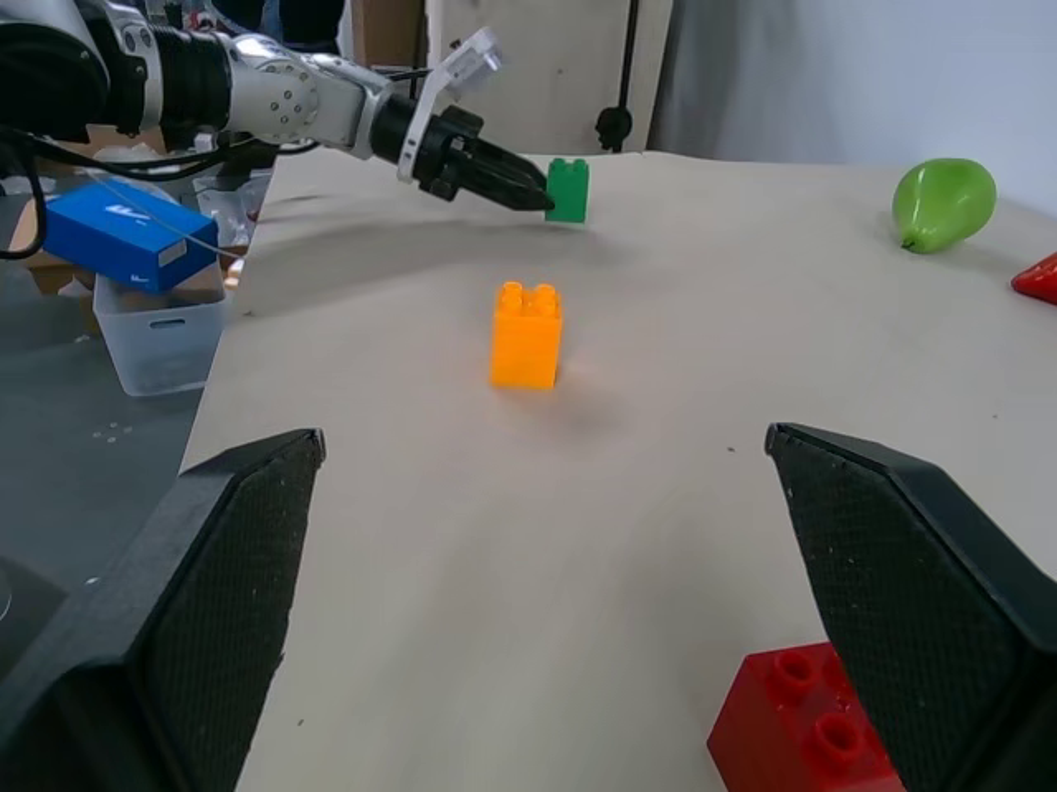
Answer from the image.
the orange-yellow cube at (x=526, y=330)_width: 3.0cm.
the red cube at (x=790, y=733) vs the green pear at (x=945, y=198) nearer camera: The red cube.
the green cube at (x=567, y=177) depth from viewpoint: 48.7cm.
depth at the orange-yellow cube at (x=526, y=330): 29.8cm.
